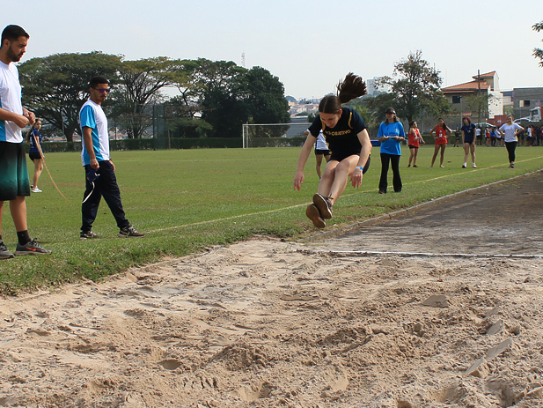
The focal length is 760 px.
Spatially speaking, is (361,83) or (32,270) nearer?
(32,270)

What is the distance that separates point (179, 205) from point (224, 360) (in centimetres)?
971

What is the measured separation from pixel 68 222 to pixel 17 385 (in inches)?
298

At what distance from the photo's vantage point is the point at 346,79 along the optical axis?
9075 mm

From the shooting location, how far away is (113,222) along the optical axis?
1111 centimetres

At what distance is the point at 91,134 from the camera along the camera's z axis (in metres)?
8.68

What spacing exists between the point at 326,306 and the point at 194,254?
273 centimetres

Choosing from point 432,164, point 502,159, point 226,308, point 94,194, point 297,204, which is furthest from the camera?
point 502,159

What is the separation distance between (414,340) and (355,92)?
4750 mm

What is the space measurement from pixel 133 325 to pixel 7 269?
183 cm

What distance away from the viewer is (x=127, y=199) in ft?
51.0

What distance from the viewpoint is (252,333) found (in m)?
5.11

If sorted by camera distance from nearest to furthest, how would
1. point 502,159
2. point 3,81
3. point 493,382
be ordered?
1. point 493,382
2. point 3,81
3. point 502,159

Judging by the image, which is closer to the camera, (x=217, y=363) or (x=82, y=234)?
(x=217, y=363)

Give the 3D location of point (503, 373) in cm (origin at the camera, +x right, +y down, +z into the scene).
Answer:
(126, 92, 418)

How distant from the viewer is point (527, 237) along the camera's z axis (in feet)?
31.2

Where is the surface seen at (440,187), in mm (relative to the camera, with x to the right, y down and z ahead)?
(3809, -369, 17512)

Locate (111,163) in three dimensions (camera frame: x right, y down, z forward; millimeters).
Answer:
(-1929, -486, 9130)

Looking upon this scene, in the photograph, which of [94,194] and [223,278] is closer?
[223,278]

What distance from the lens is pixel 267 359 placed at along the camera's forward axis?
4523 millimetres

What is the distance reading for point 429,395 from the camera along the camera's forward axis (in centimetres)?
395

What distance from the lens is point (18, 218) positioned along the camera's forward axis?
23.7ft

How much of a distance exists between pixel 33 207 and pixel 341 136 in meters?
7.67
